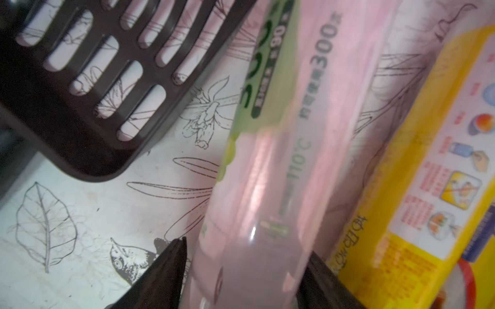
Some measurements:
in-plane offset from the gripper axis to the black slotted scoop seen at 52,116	left: 8.6 cm, then up: 6.6 cm
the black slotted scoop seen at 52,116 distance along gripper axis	1.6 cm
